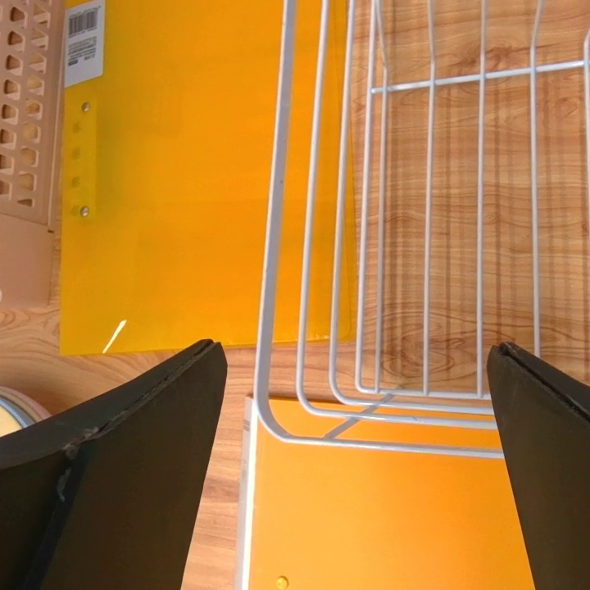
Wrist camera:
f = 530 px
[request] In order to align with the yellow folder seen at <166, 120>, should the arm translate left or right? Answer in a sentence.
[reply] The lateral correction needed for the yellow folder seen at <166, 120> is to the left.
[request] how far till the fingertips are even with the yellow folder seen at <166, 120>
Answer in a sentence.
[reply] Counting only the direction the gripper points, the yellow folder seen at <166, 120> is ahead of the jaw tips by 10.9 in.
